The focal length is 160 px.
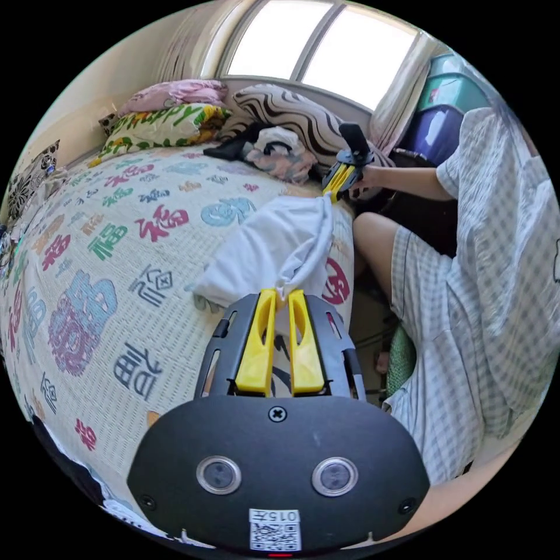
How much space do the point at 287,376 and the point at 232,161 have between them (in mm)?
919

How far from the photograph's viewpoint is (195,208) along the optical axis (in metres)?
0.380

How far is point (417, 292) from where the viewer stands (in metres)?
0.337

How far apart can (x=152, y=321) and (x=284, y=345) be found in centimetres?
22.7

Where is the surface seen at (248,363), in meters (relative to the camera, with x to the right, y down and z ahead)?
(-0.016, 0.036, 0.069)

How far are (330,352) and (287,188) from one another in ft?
2.269

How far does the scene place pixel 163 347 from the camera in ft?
0.663

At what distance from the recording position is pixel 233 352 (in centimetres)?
7.3

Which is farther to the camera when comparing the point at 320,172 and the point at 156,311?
the point at 320,172

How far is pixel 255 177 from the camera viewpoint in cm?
59.7

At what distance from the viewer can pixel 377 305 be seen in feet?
4.118

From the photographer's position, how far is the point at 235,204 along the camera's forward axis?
441mm

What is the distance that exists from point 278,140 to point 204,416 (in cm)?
87.9

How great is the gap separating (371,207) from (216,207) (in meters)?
0.770

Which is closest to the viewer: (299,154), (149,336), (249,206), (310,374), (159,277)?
(310,374)

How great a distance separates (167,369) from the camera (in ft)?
0.618

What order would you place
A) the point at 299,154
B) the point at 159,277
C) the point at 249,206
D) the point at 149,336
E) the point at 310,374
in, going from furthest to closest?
the point at 299,154, the point at 249,206, the point at 159,277, the point at 149,336, the point at 310,374

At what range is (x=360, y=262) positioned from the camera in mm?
634

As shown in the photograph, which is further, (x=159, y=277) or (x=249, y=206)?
(x=249, y=206)

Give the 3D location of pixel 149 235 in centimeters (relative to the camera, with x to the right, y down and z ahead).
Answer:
(-31.1, -11.5, 29.3)

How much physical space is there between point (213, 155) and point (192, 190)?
1.468ft

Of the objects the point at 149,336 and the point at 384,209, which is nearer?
the point at 149,336

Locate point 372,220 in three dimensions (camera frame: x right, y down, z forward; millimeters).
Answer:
(344, -251, 546)
